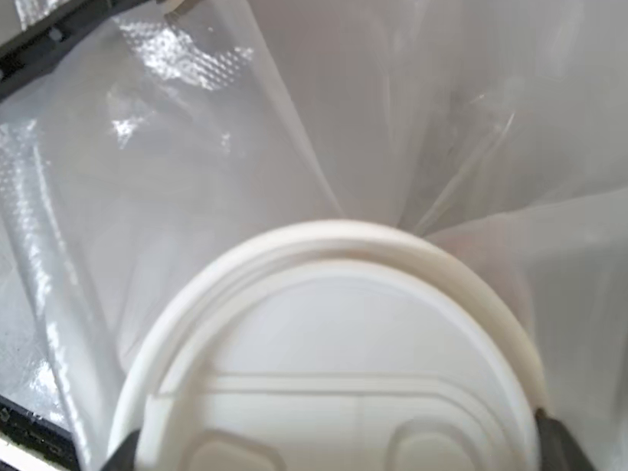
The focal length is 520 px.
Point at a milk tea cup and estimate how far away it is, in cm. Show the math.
Pixel: (335, 336)
Endpoints: (113, 423), (535, 423)
Span in pixels = 535 − 113 = 422 px
Physical span ≈ 6.7 cm
Depth = focal length × physical span / span in pixels = 520 × 6.7 / 422 = 8.3 cm
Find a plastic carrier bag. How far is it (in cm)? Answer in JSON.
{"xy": [495, 42], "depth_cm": 30.6}
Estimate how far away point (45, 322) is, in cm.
29.2
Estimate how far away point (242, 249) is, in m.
0.089
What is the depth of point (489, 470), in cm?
7.8
